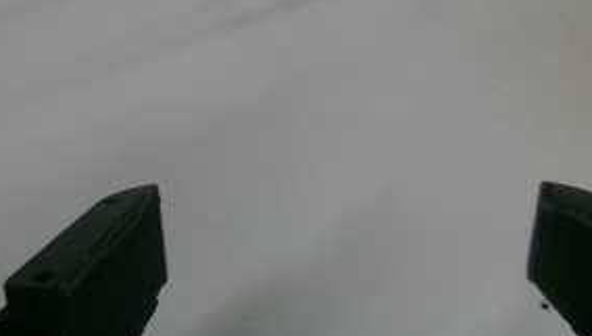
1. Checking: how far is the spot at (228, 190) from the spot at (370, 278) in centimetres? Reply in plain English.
roughly 6 cm
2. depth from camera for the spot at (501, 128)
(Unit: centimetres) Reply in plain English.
Roughly 20 cm.
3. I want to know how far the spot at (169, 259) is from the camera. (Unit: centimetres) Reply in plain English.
Somewhere near 15 cm.
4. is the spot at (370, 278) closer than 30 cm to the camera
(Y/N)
Y
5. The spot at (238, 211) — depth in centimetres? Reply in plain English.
Looks like 16 cm.
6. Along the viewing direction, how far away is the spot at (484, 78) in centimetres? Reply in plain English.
22 cm, roughly.
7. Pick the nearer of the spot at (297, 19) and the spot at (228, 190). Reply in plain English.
That's the spot at (228, 190).
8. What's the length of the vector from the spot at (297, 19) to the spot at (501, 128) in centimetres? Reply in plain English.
Close to 11 cm.
